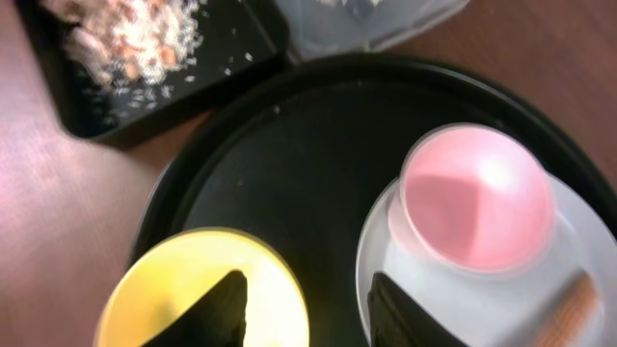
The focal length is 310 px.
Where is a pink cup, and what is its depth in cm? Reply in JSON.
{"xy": [497, 189], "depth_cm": 17.4}
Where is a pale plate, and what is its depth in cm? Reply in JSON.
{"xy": [492, 308], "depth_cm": 23.7}
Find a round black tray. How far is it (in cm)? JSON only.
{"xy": [281, 172], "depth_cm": 27.1}
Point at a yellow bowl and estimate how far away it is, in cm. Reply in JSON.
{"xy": [183, 266], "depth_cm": 21.8}
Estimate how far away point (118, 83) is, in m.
0.28
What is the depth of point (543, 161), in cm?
26.2
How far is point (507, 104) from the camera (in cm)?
26.6
